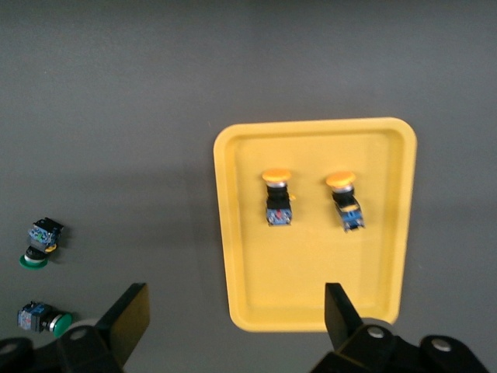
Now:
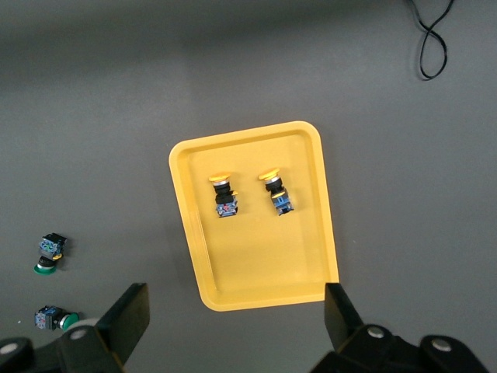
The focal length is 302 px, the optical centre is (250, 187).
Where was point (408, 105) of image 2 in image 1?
out of view
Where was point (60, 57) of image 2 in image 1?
out of view
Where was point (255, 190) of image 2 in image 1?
[315, 195]
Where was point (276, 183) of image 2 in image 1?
[349, 193]
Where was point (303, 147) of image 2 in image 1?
[385, 149]
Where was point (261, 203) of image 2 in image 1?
[319, 212]
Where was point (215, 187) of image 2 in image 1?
[269, 188]
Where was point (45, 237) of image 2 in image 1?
[36, 223]
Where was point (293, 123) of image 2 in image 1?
[385, 120]
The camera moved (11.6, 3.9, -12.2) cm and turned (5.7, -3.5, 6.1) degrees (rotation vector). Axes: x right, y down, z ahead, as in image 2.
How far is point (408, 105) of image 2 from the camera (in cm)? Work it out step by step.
Same point in image 1: out of view, so can't triangulate
Estimated depth ≈ 49.9 cm
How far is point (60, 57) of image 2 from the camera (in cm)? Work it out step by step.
Same point in image 1: out of view, so can't triangulate
Estimated depth ≈ 54.2 cm
